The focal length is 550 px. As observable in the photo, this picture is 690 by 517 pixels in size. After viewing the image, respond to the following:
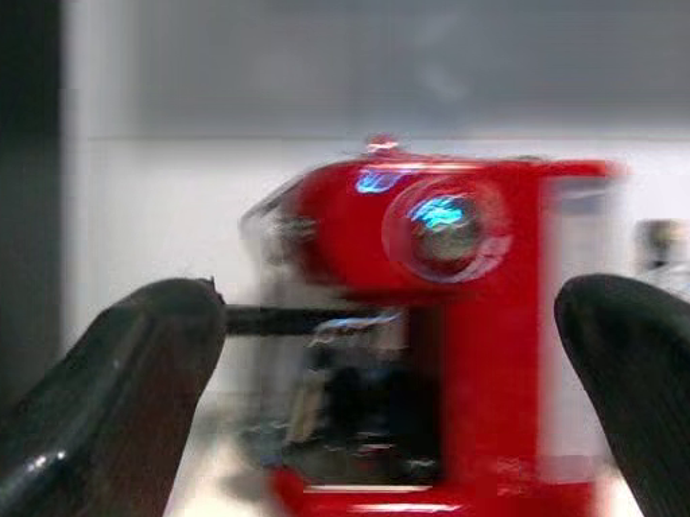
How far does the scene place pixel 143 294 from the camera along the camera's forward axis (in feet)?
0.269

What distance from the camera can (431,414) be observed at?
0.426 m

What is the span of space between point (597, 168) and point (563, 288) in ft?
1.047

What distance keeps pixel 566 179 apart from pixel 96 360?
1.207 feet

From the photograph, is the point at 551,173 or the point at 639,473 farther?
the point at 551,173

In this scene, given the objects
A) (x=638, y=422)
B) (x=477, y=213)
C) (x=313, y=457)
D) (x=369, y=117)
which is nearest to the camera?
(x=638, y=422)

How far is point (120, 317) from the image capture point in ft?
0.246

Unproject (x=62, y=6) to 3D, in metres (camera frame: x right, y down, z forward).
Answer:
(-0.276, -0.247, 0.528)

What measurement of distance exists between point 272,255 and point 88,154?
27.8 centimetres

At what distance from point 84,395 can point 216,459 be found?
0.524 meters

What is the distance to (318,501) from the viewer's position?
1.279ft

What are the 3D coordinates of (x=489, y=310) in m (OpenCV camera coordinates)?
(0.100, 0.036, 0.379)

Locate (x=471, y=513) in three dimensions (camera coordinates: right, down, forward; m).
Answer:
(0.087, 0.175, 0.380)

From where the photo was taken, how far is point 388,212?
0.377 m

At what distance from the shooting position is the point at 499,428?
0.381 meters

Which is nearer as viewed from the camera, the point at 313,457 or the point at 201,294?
the point at 201,294

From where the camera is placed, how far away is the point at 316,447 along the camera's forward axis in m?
0.475

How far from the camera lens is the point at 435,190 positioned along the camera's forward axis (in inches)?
14.74

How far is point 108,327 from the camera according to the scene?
0.073m

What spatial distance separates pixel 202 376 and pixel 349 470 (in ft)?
1.207

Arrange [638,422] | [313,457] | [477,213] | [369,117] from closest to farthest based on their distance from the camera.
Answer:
[638,422] < [477,213] < [313,457] < [369,117]

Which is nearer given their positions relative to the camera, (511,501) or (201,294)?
(201,294)

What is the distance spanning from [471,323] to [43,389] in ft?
1.121
